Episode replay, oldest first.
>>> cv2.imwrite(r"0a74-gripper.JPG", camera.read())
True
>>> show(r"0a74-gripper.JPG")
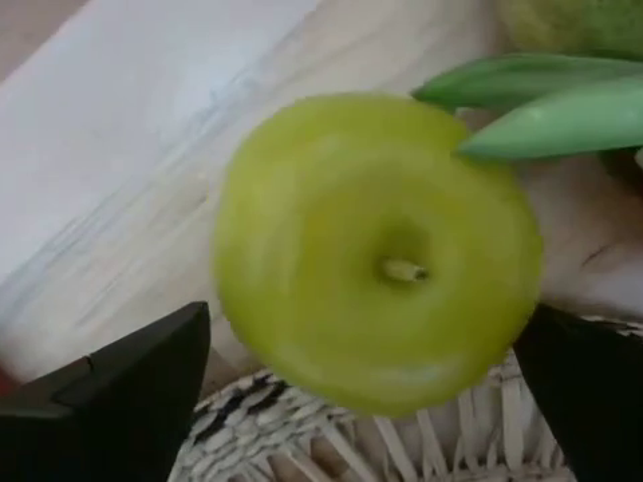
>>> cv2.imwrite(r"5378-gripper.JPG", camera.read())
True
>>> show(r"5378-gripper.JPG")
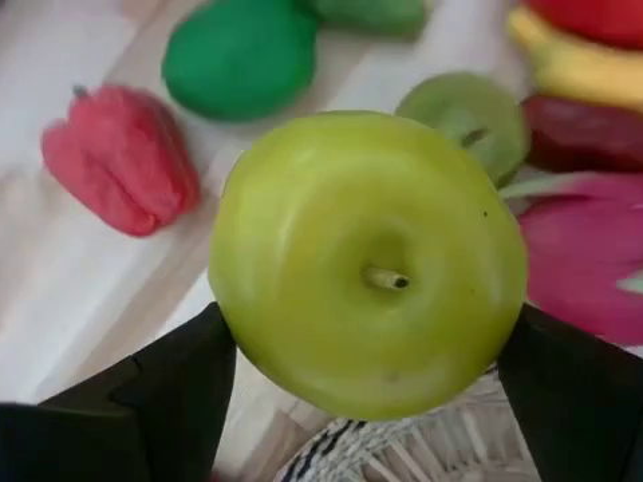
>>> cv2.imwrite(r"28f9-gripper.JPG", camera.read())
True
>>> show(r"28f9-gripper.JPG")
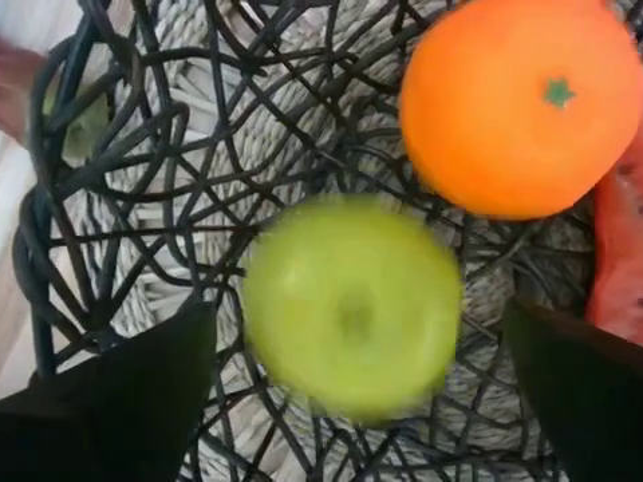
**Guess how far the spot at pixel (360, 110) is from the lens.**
7.4 inches.

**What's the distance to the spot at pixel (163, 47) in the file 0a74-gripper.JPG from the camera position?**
5.3 inches.

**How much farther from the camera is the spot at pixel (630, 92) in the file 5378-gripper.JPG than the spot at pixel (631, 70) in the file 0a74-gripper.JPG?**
5.8 inches.

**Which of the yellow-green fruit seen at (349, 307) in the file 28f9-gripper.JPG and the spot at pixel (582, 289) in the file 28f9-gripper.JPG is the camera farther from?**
The spot at pixel (582, 289) in the file 28f9-gripper.JPG.

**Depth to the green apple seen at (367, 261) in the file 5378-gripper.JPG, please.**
3.4 inches.

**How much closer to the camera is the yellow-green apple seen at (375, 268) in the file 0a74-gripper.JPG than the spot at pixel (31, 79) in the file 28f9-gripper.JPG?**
4.3 inches.

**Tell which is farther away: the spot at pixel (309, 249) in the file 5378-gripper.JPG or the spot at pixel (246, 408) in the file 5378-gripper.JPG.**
The spot at pixel (246, 408) in the file 5378-gripper.JPG.

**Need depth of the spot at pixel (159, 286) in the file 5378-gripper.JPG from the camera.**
11.1 inches.

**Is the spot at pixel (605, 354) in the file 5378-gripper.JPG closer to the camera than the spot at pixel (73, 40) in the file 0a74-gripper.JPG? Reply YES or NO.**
YES.

